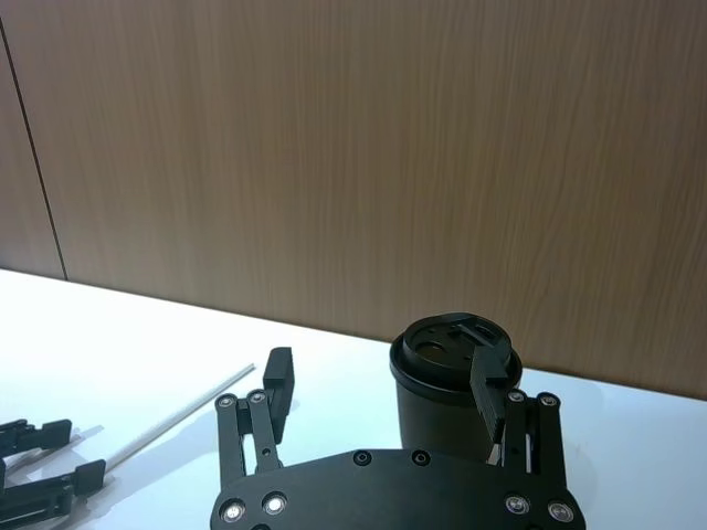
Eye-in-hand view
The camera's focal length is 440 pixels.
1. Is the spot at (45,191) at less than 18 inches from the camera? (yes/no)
no
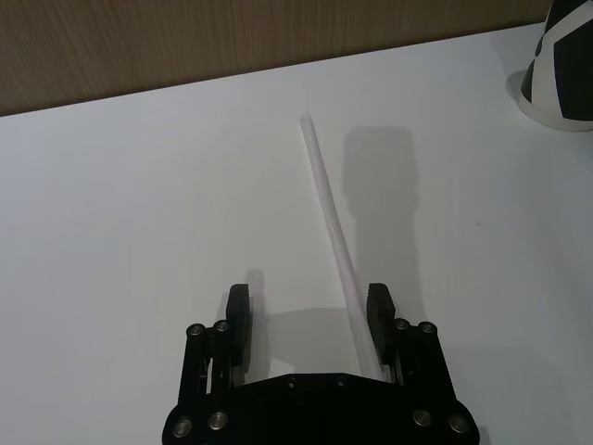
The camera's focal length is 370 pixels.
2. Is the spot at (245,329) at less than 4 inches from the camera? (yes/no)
no
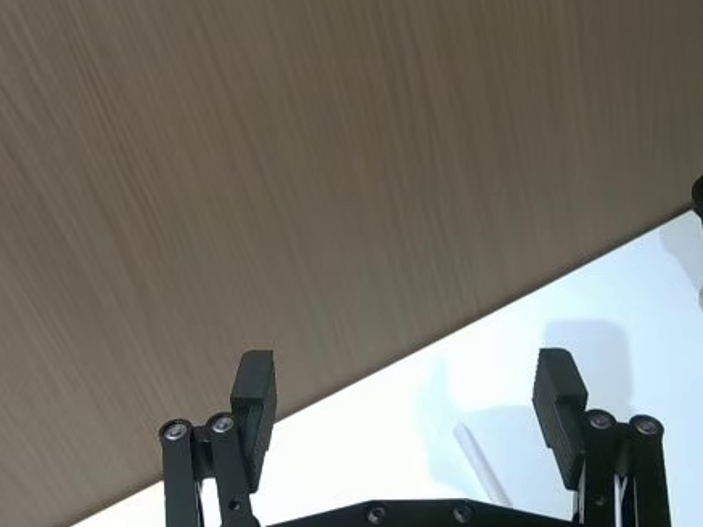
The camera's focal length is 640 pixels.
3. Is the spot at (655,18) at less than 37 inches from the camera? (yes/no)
yes
